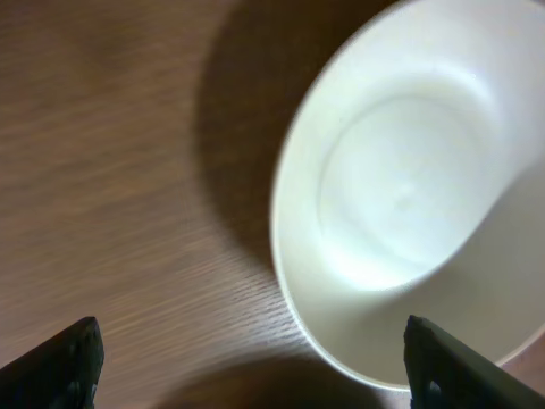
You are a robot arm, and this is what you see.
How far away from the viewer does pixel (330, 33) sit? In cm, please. 19.8 centimeters.
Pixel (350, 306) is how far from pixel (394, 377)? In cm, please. 4.3 centimeters.
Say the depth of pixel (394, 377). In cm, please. 19.9 centimeters.
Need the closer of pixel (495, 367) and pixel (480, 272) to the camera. Pixel (495, 367).
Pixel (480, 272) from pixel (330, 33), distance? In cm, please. 17.2 centimeters.
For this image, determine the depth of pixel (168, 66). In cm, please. 17.6 centimeters.
